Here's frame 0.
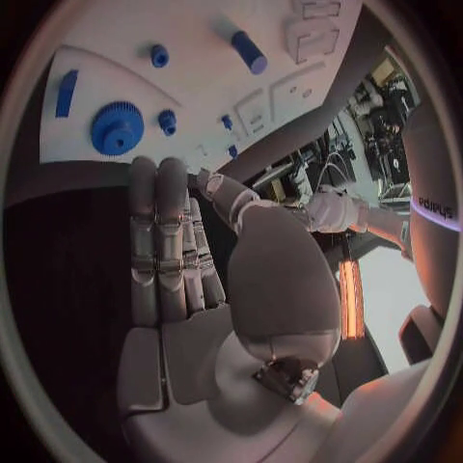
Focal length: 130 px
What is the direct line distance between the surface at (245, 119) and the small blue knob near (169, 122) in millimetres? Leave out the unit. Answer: 143
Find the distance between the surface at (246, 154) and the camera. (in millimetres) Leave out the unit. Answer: 378
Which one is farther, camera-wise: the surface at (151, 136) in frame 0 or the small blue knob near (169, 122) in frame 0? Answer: surface at (151, 136) in frame 0
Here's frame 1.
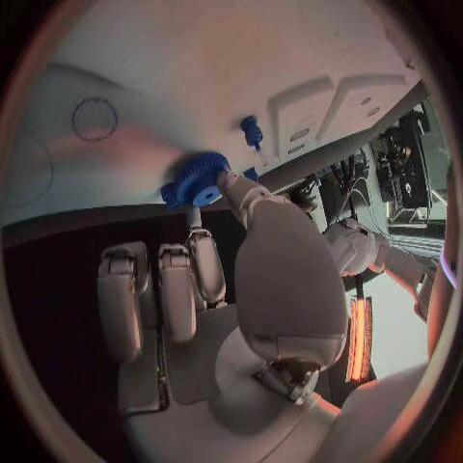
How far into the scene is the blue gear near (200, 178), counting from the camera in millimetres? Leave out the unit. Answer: 120
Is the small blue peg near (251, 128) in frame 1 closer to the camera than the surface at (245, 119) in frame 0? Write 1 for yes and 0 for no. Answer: 1
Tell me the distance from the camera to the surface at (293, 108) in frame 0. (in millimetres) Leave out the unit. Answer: 221
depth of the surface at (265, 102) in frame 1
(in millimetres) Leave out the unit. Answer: 74
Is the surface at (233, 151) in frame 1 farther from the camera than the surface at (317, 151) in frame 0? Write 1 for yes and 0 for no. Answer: 0
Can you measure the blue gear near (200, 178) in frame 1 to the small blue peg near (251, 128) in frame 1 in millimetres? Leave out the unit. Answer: 60
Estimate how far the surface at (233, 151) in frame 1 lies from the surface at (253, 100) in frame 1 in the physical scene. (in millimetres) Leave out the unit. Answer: 57
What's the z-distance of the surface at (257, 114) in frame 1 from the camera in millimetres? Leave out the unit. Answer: 84
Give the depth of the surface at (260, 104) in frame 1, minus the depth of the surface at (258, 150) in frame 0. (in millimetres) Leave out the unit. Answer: -310
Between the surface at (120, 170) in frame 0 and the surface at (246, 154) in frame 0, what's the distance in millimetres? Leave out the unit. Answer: 336
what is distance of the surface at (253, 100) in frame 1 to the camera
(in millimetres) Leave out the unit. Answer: 70
